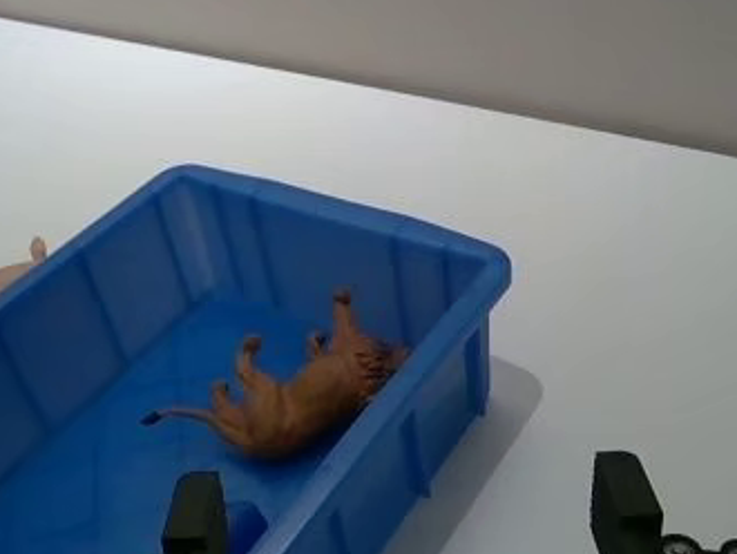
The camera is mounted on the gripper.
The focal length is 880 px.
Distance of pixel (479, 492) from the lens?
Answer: I'd say 342 millimeters.
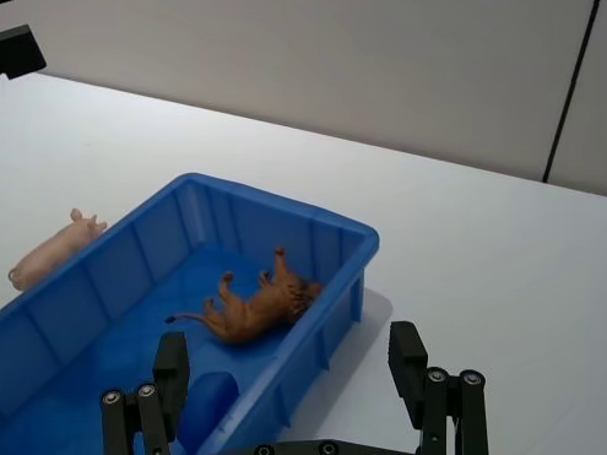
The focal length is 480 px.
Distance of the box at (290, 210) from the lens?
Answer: I'd say 352 millimeters.
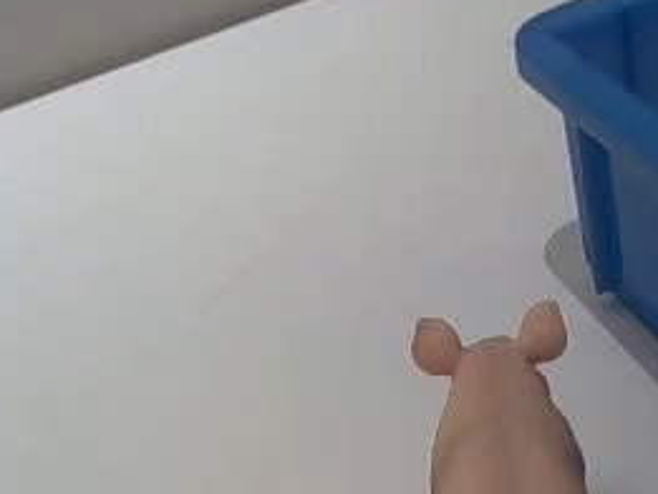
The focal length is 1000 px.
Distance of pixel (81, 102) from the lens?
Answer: I'd say 397 millimeters.
